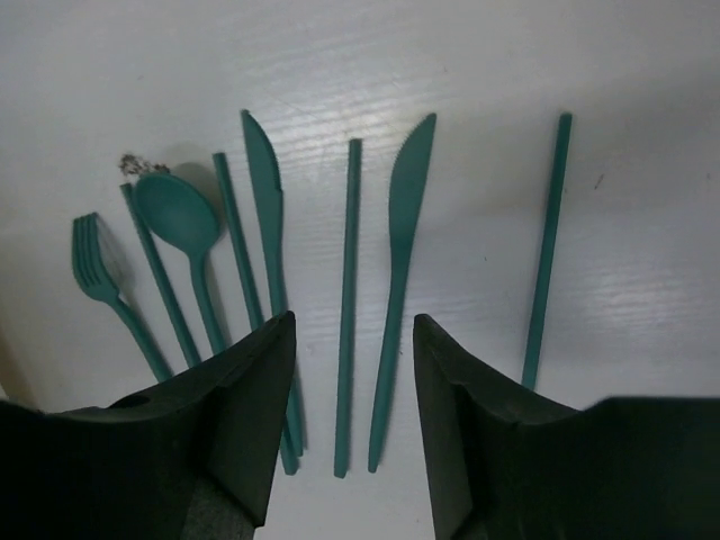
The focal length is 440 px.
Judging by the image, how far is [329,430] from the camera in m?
0.249

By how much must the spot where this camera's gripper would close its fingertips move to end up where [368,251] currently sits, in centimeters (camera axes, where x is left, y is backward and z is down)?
(-0.5, -5.4, -2.6)

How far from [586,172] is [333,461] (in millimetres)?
203

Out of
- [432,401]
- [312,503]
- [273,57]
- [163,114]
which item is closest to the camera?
[432,401]

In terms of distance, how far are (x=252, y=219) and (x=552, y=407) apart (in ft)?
0.558

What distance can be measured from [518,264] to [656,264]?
5.2cm

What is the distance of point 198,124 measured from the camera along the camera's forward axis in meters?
0.201

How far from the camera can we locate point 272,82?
186 millimetres

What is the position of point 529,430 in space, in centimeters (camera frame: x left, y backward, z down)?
(-1.6, -4.3, 1.6)

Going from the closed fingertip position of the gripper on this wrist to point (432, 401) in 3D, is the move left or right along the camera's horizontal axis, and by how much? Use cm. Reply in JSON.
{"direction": "right", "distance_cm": 2.1}

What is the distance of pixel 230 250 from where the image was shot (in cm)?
22.2

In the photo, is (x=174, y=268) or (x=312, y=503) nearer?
(x=174, y=268)

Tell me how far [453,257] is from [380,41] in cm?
9.2

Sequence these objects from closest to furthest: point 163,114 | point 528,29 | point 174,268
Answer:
point 528,29, point 163,114, point 174,268

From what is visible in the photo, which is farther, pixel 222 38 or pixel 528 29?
pixel 222 38

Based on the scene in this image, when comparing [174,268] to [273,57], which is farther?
[174,268]

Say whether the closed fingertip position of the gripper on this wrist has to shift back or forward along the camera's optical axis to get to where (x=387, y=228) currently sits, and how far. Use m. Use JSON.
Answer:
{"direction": "forward", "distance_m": 0.047}

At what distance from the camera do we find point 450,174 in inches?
7.12

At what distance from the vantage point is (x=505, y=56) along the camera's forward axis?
16.0 centimetres

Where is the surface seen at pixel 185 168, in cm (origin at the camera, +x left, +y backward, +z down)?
(8.9, -21.1, -4.7)

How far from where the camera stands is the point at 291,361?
0.144m

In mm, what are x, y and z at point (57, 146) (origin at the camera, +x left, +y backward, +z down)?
(162, -226, -62)

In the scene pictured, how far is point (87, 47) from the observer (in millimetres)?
202

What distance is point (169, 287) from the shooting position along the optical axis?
0.240 metres

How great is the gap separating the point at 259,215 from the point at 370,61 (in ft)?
0.279

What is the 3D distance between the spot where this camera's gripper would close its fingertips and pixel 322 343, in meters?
0.084

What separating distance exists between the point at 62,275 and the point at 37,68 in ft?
0.372
